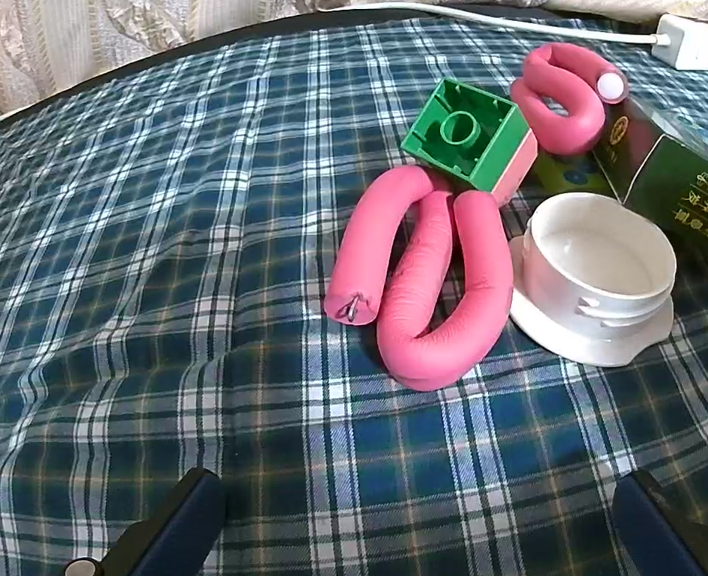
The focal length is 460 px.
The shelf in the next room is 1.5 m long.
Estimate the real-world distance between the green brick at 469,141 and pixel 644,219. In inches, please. 2.6 inches
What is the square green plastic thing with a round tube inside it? It is a toy building block, seen from its hollow side.
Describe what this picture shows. Pink bendy tubes, a green block, a white container and a dark box lie on a plaid cloth, with a white cable behind them and gripper fingers at the bottom edge.
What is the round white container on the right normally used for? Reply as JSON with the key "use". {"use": "holding food or small items"}
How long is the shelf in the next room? 1.5 m
